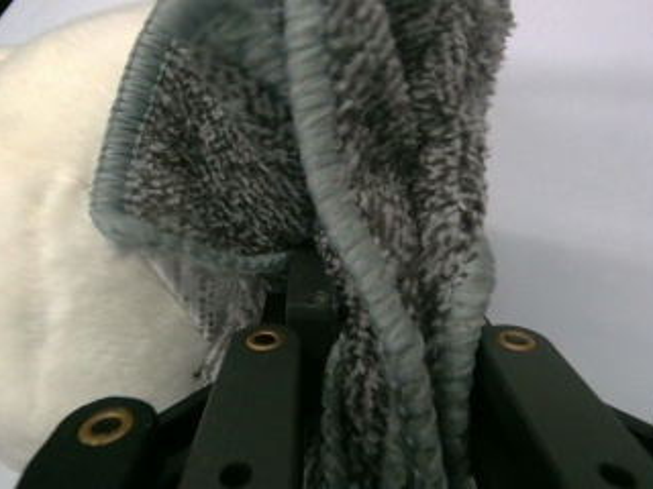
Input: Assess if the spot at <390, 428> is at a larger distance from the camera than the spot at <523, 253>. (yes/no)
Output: No.
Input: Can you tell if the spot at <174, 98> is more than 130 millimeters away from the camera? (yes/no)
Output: No.
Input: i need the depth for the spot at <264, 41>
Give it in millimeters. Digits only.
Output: 72
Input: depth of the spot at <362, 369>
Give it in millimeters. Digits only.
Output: 72
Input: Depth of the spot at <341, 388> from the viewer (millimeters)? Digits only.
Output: 75
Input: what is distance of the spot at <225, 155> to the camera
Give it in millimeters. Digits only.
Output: 83
